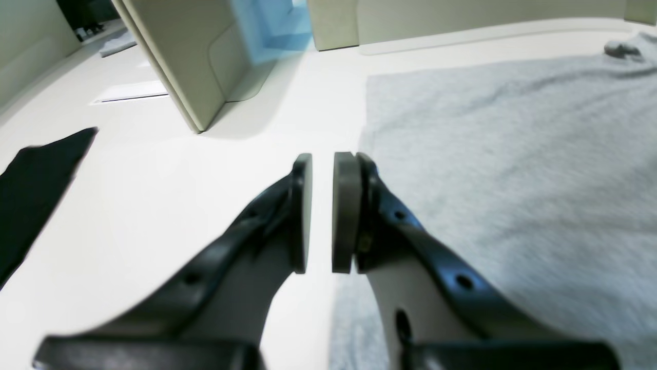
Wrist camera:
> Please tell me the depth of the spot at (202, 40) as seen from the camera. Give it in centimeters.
Approx. 32.4 centimeters.
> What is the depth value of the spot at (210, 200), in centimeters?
Approx. 26.3 centimeters.
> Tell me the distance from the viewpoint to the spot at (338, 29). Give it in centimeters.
Approx. 40.0 centimeters.
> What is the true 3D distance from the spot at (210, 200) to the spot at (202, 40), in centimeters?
Approx. 19.8 centimeters.
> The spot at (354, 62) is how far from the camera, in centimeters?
Approx. 38.8 centimeters.
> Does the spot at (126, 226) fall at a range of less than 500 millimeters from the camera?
Yes.
